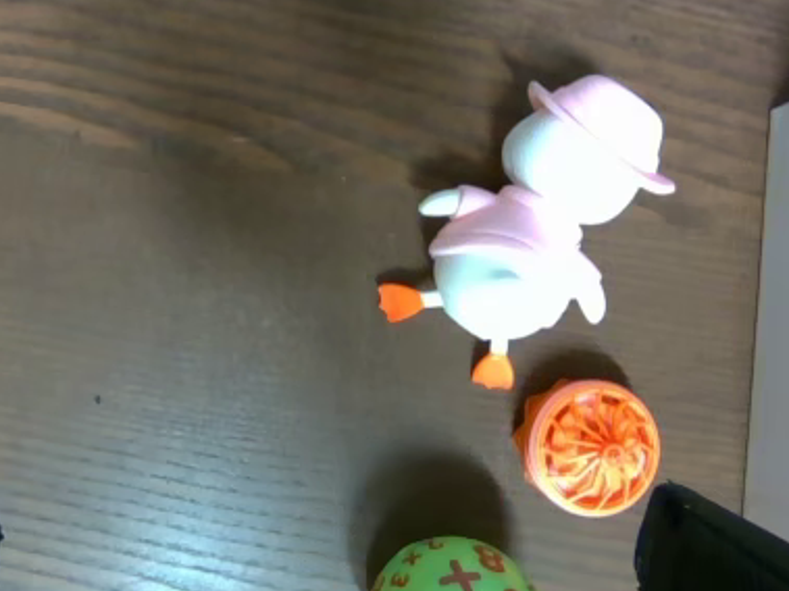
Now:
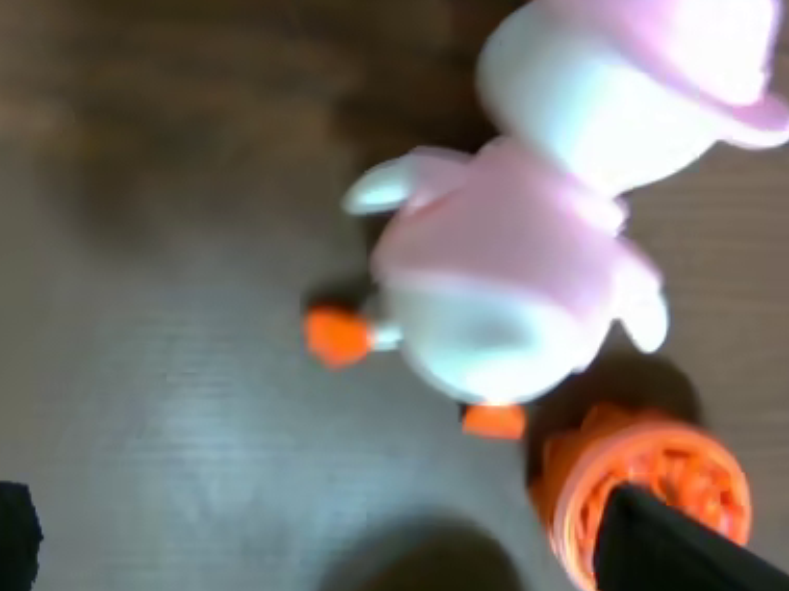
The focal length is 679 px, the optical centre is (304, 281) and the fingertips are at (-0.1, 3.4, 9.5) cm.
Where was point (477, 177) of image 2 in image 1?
[499, 200]
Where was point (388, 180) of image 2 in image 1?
[444, 197]
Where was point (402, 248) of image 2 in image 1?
[449, 236]
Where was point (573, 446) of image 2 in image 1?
[543, 398]
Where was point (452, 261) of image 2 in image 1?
[480, 238]
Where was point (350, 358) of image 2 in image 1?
[407, 314]
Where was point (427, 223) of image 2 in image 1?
[466, 221]
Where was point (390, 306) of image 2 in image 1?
[439, 273]
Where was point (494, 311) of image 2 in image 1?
[503, 265]
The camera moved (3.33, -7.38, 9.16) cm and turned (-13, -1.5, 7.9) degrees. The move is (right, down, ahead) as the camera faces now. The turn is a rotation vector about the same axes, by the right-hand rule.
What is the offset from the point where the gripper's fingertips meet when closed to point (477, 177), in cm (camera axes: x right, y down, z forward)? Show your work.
Same point in image 1: (499, 200)
Lens distortion: small
Corrected for the turn = (499, 200) rotated by (13, 1.5, -7.9) degrees = (506, 6)
Parallax in y = 6 - 177 = -171 px
Pixels from centre = 6 - 281 = -275 px
Depth = (focal length * move down - pixels from centre * move ahead) / parallax = (679 * (-7.38) - (-275) * 9.16) / (-171) = (-5011.02 - (-2519)) / (-171) = -2492.02 / (-171) = 14.6 cm
Right of the camera = (x - centre x) * depth / focal length = (477 - 304) * 14.6 / 679 = 3.7 cm
Down from the camera = (y - centre y) * depth / focal length = (177 - 281) * 14.6 / 679 = -2.2 cm
From the fingertips = (right, down, depth) - fingertips = (3.7, -2.2, 14.6) - (-0.1, 3.4, 9.5) = (3.8, -5.6, 5.1) cm
Between the fingers? no
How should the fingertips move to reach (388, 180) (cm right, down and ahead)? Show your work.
Same point in image 1: (444, 197)
Lens distortion: small
Corrected for the turn = (444, 197) rotated by (13, 1.5, -7.9) degrees = (447, 11)
Parallax in y = 11 - 180 = -169 px
Pixels from centre = 11 - 281 = -270 px
Depth = (focal length * move down - pixels from centre * move ahead) / parallax = (679 * (-7.38) - (-270) * 9.16) / (-169) = (-5011.02 - (-2473.2)) / (-169) = -2537.82 / (-169) = 15.0 cm
Right of the camera = (x - centre x) * depth / focal length = (388 - 304) * 15.0 / 679 = 1.9 cm
Down from the camera = (y - centre y) * depth / focal length = (180 - 281) * 15.0 / 679 = -2.2 cm
From the fingertips = (right, down, depth) - fingertips = (1.9, -2.2, 15.0) - (-0.1, 3.4, 9.5) = (2.0, -5.6, 5.5) cm
Between the fingers? no
